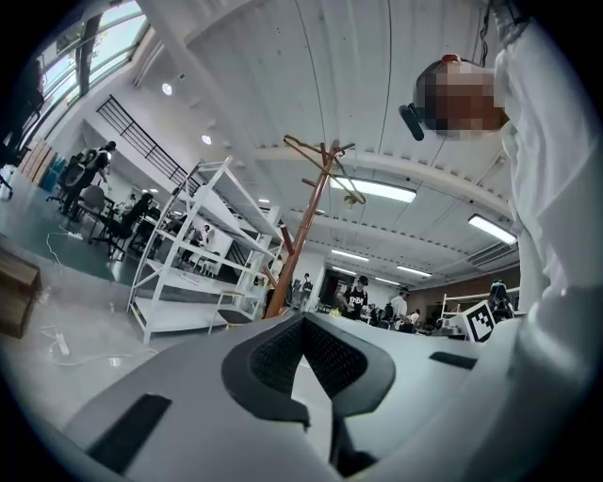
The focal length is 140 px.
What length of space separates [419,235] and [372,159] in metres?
2.426

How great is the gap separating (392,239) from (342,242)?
1.730 m

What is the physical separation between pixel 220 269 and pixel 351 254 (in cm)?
454.7

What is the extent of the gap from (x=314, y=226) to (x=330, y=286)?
2.816 m

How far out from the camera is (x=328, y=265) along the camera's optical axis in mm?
5762

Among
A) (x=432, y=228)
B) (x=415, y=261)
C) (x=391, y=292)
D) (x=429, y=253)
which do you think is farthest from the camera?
(x=391, y=292)

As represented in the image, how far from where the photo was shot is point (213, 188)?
1.799 m

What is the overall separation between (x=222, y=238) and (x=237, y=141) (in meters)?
3.623

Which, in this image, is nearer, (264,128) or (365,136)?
(365,136)

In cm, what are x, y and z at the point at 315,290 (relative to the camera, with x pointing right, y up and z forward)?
(55.6, -187.9, 535.9)

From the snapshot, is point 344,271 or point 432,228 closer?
point 432,228

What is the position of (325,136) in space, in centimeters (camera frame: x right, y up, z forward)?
(33.0, 143.2, 163.2)

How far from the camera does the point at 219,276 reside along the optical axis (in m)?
4.429

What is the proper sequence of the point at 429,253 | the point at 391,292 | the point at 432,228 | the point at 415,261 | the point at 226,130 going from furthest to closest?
the point at 391,292 > the point at 415,261 > the point at 429,253 > the point at 432,228 > the point at 226,130

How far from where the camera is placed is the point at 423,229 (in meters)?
2.539

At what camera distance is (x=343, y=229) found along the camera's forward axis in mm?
3745

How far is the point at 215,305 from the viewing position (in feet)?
7.487

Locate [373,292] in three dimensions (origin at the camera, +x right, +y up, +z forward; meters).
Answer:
(3.169, -2.184, 5.619)

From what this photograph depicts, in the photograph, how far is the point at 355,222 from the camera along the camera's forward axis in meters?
3.390

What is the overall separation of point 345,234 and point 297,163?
2.615 metres

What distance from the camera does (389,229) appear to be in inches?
120.73

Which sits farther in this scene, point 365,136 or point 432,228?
point 432,228

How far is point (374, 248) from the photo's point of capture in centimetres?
428.9
